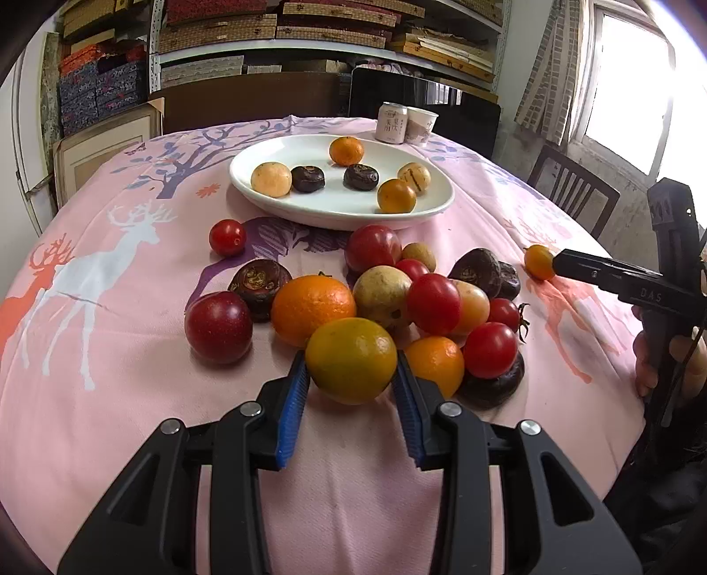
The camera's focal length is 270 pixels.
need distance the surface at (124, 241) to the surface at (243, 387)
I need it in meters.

About 0.203 m.

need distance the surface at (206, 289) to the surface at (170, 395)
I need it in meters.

About 0.082 m.

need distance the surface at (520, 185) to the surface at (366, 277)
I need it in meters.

About 0.482 m.

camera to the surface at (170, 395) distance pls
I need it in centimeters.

About 11.6 cm.

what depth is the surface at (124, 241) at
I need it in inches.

About 7.7 in.

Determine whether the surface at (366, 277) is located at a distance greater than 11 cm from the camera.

Yes.

